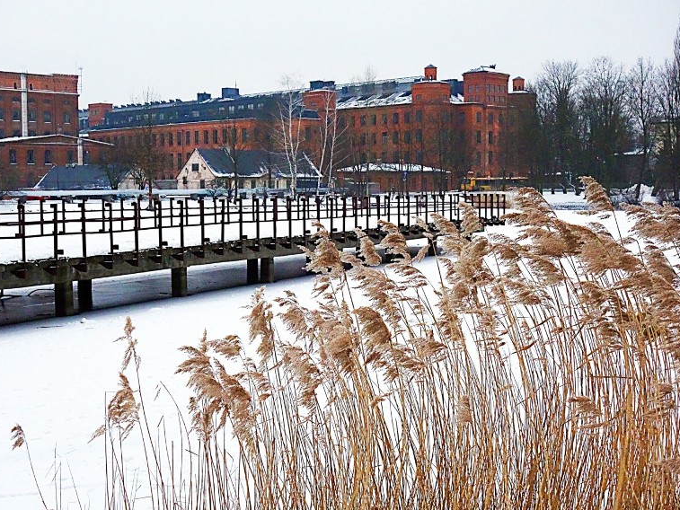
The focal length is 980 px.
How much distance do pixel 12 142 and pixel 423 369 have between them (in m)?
75.6

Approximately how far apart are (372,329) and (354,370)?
315 mm

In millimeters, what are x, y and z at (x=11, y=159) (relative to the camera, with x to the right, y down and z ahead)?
(-25817, -7513, 76475)

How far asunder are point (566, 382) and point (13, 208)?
3771 cm

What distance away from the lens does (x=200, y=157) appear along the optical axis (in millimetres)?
76112

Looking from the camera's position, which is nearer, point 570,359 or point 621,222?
point 570,359

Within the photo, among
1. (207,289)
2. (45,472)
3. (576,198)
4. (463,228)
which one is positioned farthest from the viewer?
(576,198)

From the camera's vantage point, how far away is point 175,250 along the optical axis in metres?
18.3

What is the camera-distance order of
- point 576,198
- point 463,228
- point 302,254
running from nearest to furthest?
point 463,228 → point 302,254 → point 576,198

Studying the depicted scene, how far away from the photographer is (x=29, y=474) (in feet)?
24.3

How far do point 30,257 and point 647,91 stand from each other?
53.7 meters

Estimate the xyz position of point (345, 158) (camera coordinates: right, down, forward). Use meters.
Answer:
(0.36, -6.50, 65.89)

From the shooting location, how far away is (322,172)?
216 ft

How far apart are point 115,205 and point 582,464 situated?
45.4m

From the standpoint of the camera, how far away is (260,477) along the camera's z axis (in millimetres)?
4398

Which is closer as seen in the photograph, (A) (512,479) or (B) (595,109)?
(A) (512,479)

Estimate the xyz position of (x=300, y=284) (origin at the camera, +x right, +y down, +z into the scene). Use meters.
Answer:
(-0.84, 0.62, 20.76)

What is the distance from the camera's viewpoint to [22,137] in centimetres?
7779

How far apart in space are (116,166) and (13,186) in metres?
8.29

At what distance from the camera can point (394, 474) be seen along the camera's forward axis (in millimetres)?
4457

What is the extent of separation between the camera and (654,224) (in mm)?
5296

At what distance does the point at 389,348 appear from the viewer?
4.17 m

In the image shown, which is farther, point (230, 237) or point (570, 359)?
point (230, 237)
